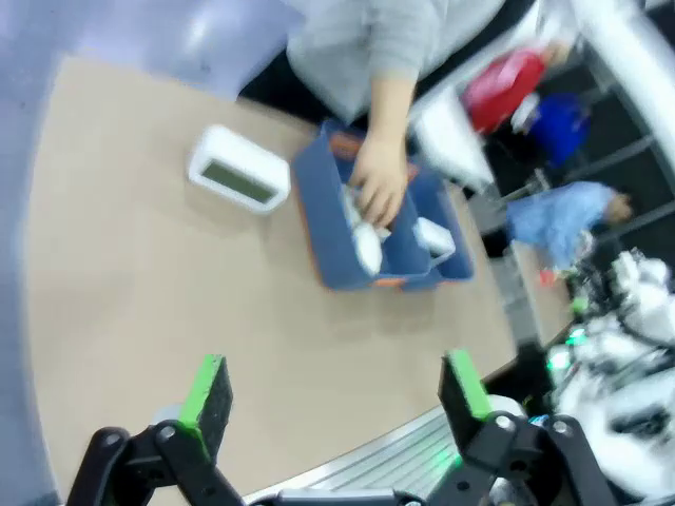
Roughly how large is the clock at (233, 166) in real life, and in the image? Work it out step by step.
Physical size ≈ 14.5 cm
Opposite edges: (194, 147), (288, 194)
Apparent size = √((288 - 194)² + (194 - 147)²) = 105 px
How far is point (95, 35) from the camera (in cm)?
134.6
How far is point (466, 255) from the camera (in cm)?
83.2
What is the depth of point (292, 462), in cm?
43.8
